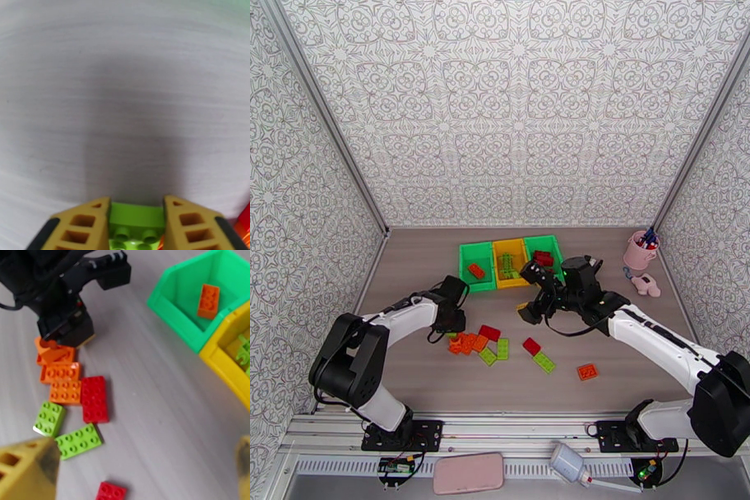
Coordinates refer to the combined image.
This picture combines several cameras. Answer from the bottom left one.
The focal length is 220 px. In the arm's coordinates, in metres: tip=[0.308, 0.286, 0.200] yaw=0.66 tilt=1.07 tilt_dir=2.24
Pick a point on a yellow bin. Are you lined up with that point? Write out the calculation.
Yellow bin: pixel (235, 366)
Where the gripper would land if lowered vertically: (155, 465)
Error right in the picture ≈ 0.106 m
Error up in the picture ≈ 0.117 m
Picture right, in the arm's axes = (cos(yaw), sin(yaw)) = (cos(0.66), sin(0.66)) = (0.790, 0.613)
Picture up, in the arm's axes = (-sin(yaw), cos(yaw)) = (-0.613, 0.790)
Move = error right × picture right + error up × picture up = 0.106 × (0.790, 0.613) + 0.117 × (-0.613, 0.790) = (0.012, 0.157) m
Target = tip + move = (0.308, 0.286) + (0.012, 0.157) = (0.320, 0.443) m
Length of the move = √(0.012² + 0.157²) = 0.157 m
Lined up (within 0.02 m)? 0.157 ≥ 0.02, so no
